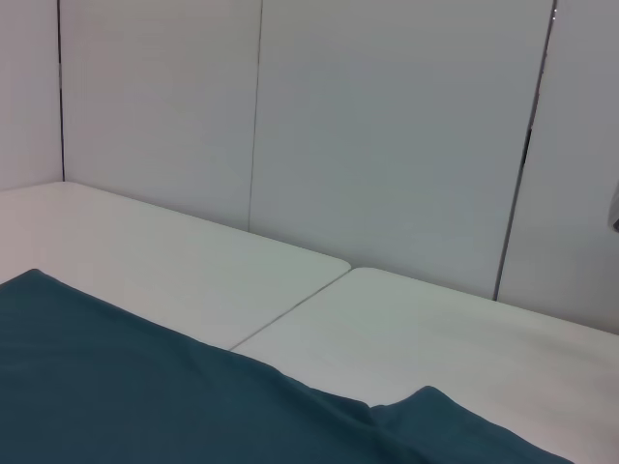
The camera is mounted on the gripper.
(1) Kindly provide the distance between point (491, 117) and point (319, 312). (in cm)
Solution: 32.2 cm
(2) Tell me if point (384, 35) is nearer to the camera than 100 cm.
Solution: Yes
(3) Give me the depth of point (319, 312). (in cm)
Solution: 67.7 cm
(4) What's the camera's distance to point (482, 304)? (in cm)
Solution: 75.6 cm
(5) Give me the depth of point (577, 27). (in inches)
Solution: 26.2 in
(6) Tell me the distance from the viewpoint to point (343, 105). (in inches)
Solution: 32.3 in
